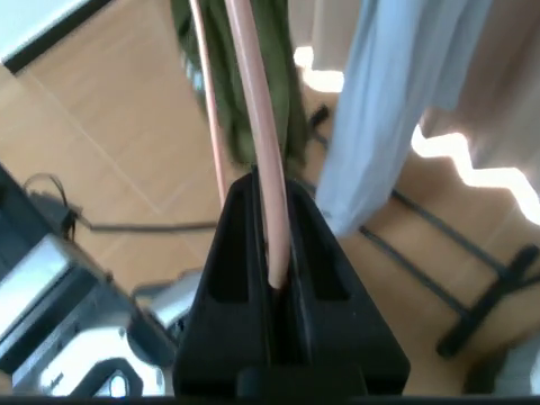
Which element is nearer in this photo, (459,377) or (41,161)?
(459,377)

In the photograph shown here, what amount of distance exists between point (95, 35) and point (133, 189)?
0.879 metres

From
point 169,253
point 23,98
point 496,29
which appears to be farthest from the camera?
point 23,98

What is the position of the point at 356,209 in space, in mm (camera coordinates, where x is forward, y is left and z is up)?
(813, -186, -17)

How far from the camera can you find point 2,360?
1.169 ft

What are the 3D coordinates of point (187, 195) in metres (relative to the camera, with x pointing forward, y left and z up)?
(1.236, 0.284, 0.024)

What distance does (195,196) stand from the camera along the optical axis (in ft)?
4.033

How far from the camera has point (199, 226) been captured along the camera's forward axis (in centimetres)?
118.6

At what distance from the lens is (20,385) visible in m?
0.357

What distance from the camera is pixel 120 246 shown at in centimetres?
119.5

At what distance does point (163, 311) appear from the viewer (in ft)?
2.738

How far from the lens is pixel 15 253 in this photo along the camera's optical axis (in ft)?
1.316

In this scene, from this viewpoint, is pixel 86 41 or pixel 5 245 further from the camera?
pixel 86 41

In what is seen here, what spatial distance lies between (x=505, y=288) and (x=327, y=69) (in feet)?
2.865

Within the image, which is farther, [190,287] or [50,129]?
[50,129]

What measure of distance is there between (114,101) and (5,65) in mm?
651

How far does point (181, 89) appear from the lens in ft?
4.726

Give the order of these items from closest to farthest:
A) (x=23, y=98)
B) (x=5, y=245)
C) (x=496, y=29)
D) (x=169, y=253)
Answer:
(x=5, y=245)
(x=496, y=29)
(x=169, y=253)
(x=23, y=98)

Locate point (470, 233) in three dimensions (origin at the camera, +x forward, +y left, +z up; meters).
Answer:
(1.050, -0.552, -0.086)

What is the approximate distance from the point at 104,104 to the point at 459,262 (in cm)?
139.6

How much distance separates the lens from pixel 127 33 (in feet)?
5.326

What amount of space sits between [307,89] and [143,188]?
706mm

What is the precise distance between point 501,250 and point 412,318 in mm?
306
